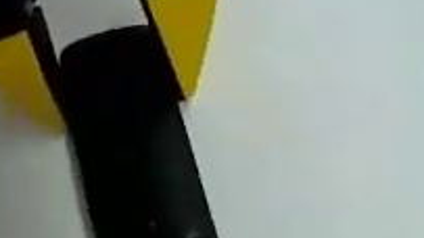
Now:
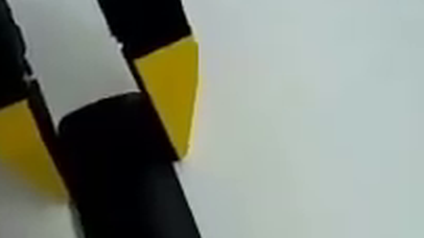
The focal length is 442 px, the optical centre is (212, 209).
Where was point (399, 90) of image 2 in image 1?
[420, 56]
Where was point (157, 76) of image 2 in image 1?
[170, 13]
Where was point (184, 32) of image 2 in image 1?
out of view
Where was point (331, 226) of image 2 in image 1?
[336, 187]
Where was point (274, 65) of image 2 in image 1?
[294, 14]
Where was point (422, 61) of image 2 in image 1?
out of view
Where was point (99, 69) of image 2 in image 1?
out of view
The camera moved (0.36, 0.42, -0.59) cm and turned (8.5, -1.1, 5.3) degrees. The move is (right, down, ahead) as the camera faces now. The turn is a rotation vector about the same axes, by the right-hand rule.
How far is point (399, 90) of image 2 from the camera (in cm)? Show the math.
Same point in image 1: (420, 56)
Lens distortion: too large to triangulate
Depth ≈ 18.0 cm
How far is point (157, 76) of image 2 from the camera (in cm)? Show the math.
Same point in image 1: (170, 13)
Lens distortion: too large to triangulate
Depth ≈ 13.5 cm
